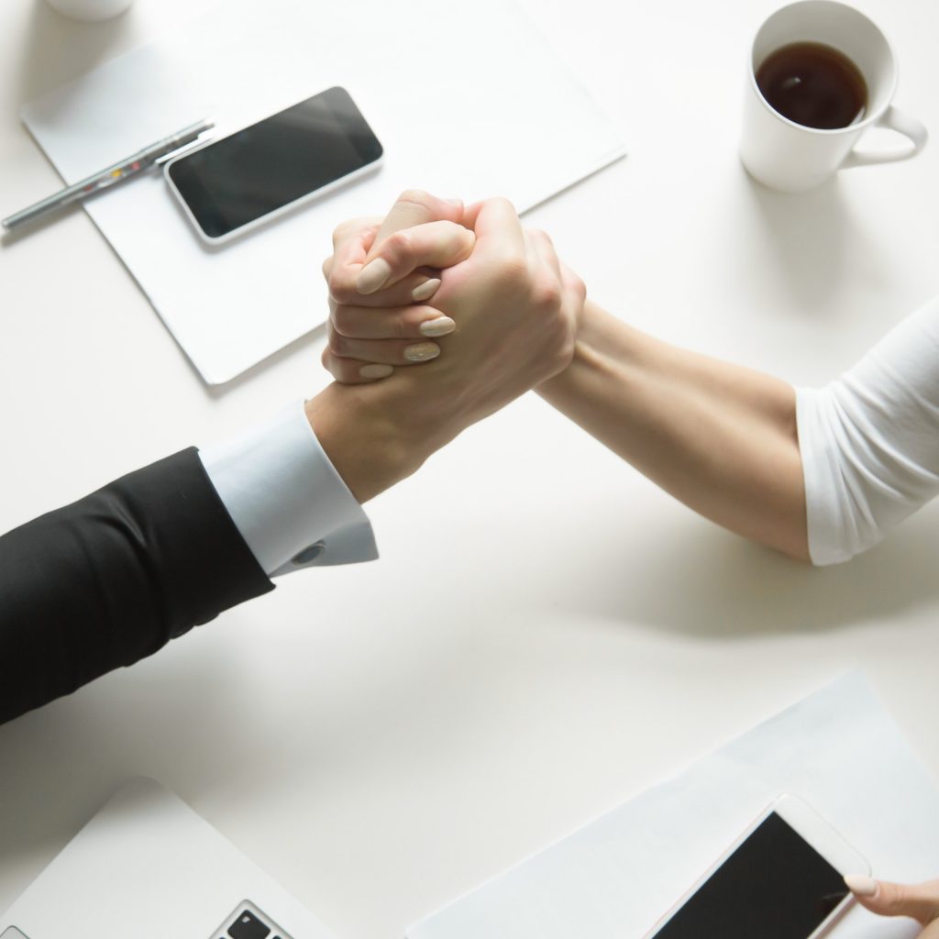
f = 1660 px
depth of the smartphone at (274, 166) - 0.990 metres
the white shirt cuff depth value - 0.872 metres
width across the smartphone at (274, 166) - 0.054 metres
